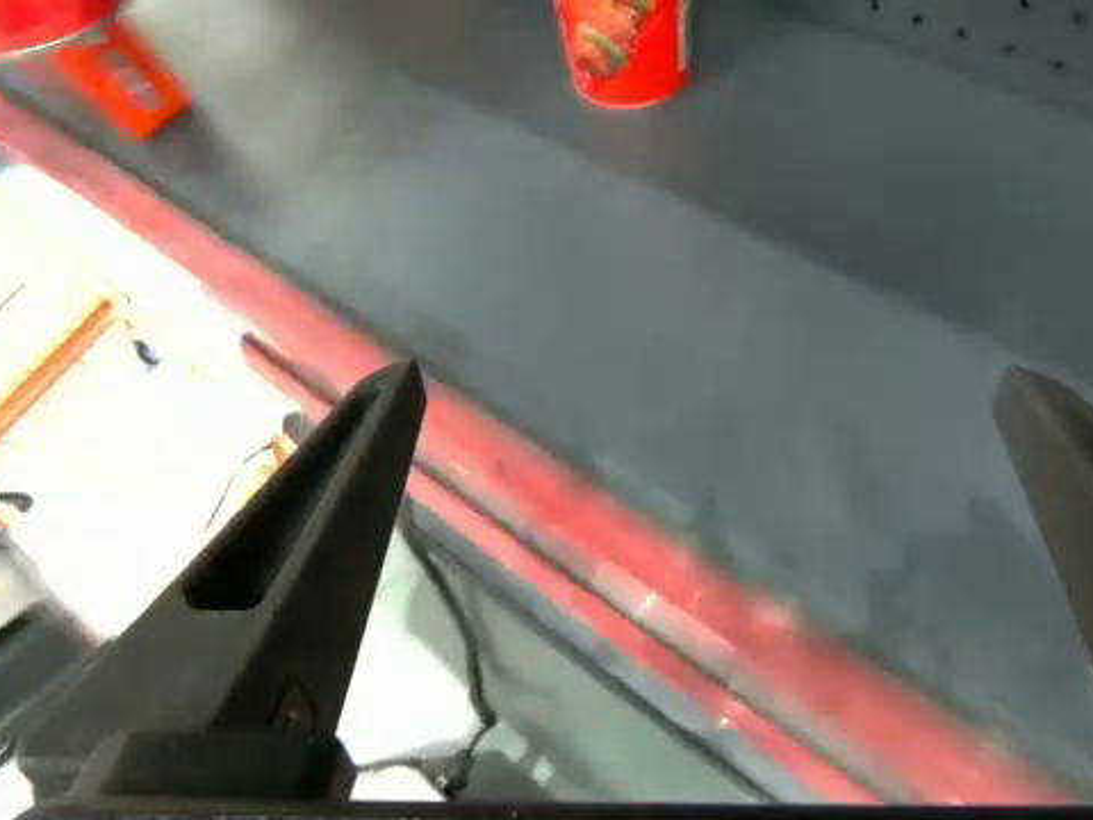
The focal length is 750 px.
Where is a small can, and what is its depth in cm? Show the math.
Pixel: (627, 35)
Edges: (565, 54), (688, 54)
Size in pixels = 688 − 565 = 123 px
True size ≈ 6.3 cm
Depth = focal length × true size ÷ size in pixels = 750 × 6.3 ÷ 123 = 38.4 cm
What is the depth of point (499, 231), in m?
0.37
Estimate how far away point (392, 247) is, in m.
0.37
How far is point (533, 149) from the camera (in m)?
0.39
